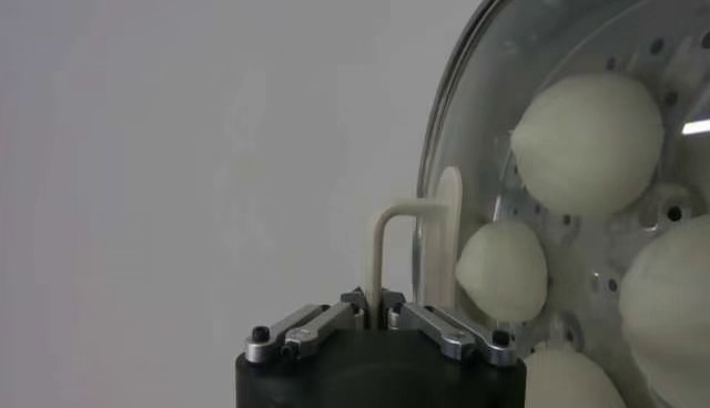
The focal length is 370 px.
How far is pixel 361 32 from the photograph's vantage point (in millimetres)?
488

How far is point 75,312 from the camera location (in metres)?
0.488

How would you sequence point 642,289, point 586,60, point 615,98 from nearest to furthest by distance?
point 642,289
point 615,98
point 586,60

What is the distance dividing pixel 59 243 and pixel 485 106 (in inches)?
21.57

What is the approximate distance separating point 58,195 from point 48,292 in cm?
13.1

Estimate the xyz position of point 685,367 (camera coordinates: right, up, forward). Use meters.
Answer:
(0.107, -0.053, 0.118)

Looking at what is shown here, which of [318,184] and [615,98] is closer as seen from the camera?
[615,98]

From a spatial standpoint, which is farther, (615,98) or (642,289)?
(615,98)

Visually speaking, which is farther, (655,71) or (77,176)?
(77,176)

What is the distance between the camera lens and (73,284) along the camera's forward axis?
486mm

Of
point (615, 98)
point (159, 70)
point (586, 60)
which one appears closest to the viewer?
point (615, 98)

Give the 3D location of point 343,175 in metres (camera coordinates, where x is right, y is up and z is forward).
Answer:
(-0.019, 0.041, 0.504)

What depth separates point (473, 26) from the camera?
0.660 ft

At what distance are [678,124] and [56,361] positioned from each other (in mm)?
691

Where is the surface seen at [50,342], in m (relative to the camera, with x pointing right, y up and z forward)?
(-0.414, -0.184, 0.489)

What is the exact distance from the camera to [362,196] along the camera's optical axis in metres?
0.508

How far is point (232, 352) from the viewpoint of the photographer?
1.663 ft

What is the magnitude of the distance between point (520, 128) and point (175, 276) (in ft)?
1.540

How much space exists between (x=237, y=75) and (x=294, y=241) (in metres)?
0.232

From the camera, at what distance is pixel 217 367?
0.506m

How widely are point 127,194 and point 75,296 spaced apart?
0.156 m

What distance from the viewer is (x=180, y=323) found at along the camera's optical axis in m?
0.500

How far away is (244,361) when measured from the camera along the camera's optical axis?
147 mm
